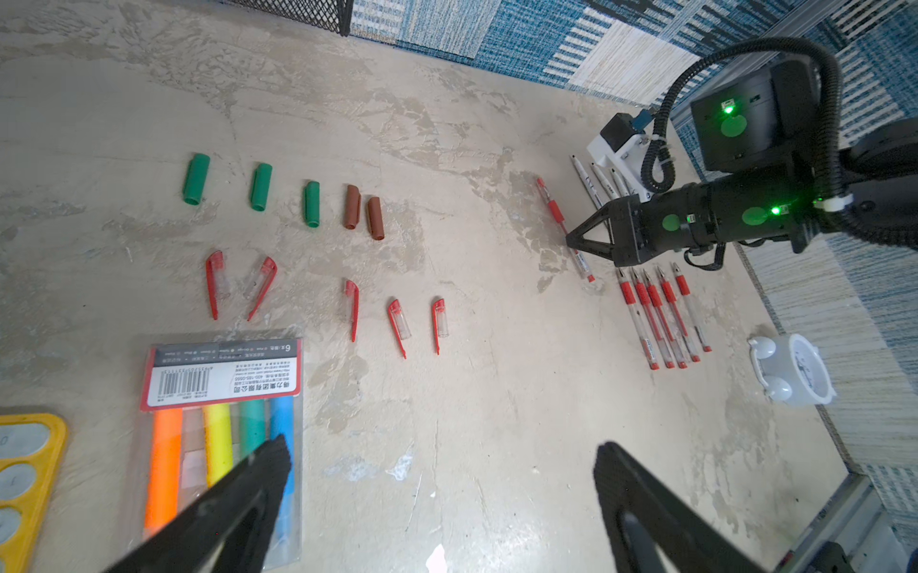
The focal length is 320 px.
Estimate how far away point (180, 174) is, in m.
0.271
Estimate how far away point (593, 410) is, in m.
0.354
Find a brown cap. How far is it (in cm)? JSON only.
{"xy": [352, 204], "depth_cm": 31.7}
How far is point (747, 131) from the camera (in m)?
0.248
